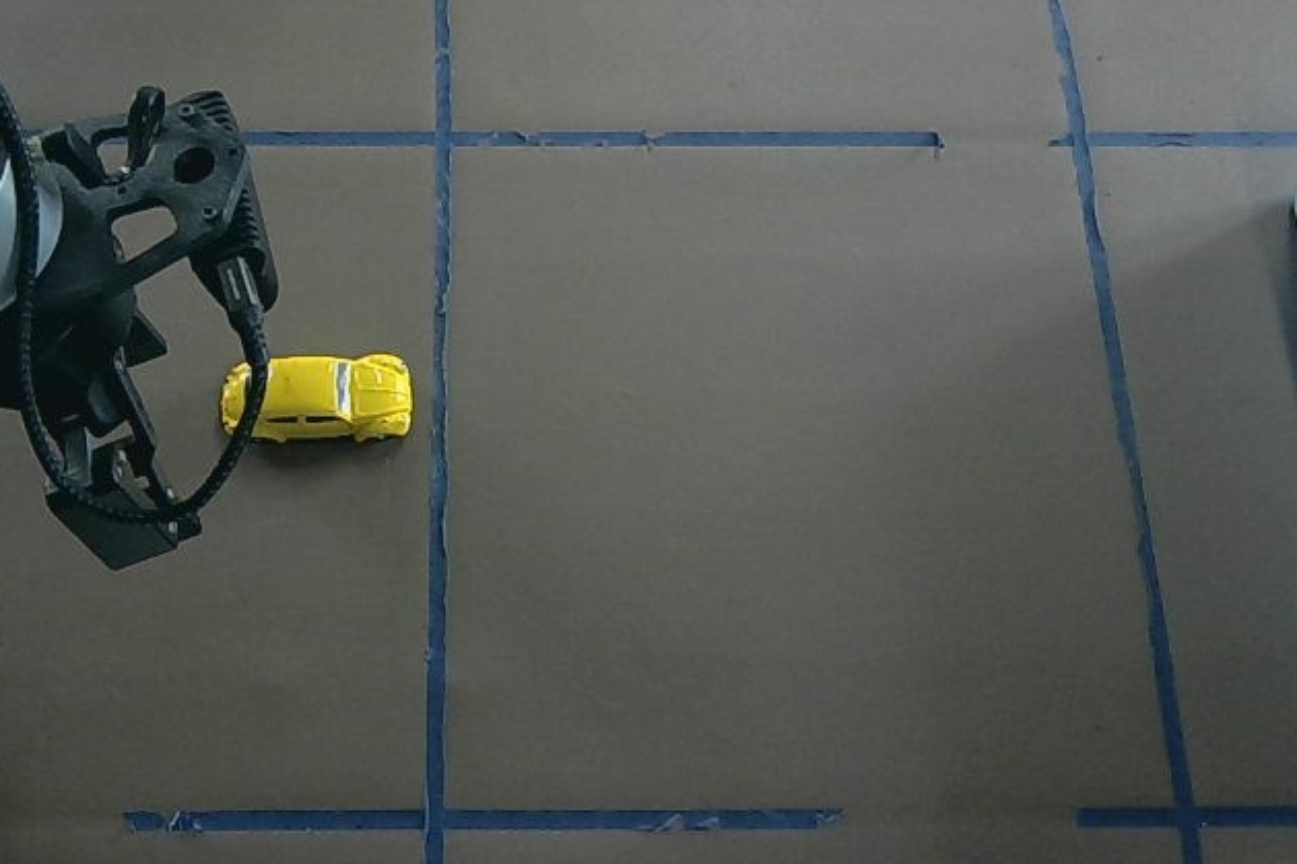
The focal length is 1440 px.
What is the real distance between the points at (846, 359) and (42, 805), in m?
0.512
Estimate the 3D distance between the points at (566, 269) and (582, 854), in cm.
33.0
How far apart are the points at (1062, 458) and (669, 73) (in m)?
0.331
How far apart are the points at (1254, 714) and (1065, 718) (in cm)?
10.6
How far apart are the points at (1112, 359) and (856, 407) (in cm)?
15.7
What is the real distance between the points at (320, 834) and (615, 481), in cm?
24.8
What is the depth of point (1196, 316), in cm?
85.9
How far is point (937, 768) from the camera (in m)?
0.768
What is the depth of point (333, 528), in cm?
81.2
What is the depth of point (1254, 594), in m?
0.800
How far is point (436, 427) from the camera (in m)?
0.830
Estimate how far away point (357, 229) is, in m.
0.874
